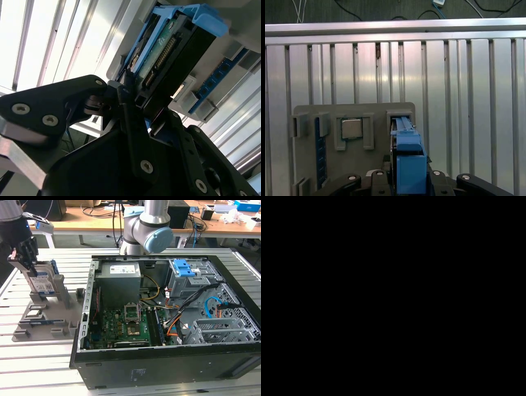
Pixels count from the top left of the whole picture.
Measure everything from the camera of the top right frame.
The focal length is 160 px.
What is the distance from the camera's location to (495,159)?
286 millimetres

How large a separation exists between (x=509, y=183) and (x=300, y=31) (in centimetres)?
45.9

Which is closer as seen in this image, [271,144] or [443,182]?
[443,182]

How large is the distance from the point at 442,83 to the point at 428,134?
93 mm

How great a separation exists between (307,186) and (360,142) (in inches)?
4.57

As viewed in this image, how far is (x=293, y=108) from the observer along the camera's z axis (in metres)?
0.282

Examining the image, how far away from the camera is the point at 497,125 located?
286mm

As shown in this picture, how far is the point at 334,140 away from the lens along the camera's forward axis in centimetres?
26.4

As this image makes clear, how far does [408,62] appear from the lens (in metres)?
0.284

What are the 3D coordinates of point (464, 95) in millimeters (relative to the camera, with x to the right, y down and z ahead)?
(123, -8, 285)

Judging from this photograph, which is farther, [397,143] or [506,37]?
[506,37]

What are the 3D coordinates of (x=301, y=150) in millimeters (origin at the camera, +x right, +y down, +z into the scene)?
(-159, 87, 275)

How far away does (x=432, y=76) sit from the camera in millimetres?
284

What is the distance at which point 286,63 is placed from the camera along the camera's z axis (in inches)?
11.22

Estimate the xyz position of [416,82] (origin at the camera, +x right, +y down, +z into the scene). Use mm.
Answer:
(38, -31, 284)

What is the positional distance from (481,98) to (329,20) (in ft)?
3.828

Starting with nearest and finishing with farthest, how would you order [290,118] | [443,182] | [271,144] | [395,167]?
1. [443,182]
2. [395,167]
3. [290,118]
4. [271,144]

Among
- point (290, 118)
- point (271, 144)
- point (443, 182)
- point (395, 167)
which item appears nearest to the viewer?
point (443, 182)

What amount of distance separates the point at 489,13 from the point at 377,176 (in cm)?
140.6

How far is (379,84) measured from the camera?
285 mm

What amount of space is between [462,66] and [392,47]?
0.128m

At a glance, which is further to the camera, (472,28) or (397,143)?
(472,28)

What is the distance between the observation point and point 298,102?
11.15 inches
